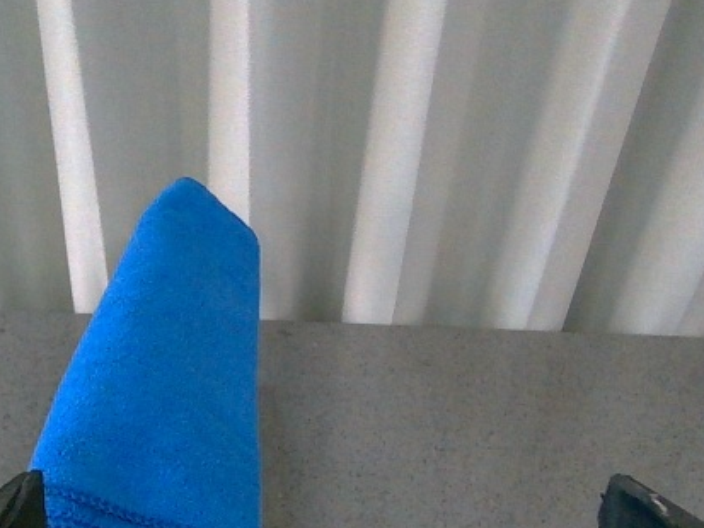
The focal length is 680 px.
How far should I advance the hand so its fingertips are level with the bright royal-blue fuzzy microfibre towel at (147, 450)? That'd be 5.7 inches.
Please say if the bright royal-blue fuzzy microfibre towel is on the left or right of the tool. Pretty sure it's left.
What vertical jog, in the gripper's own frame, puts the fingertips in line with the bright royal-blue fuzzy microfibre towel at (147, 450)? Shift 4.0 inches down.
